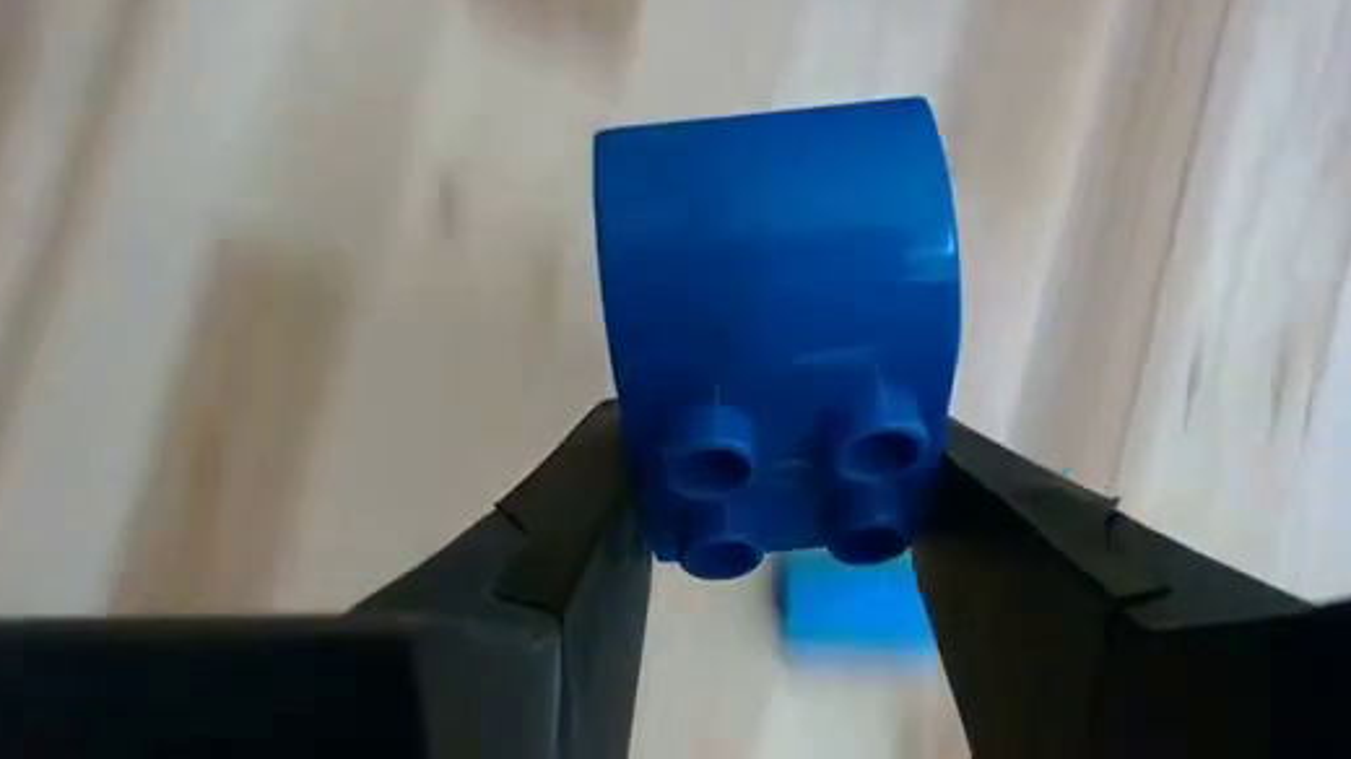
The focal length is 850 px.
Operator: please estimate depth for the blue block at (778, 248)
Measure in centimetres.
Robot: 7.7 centimetres
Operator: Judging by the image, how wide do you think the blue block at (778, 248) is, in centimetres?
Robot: 3.3 centimetres
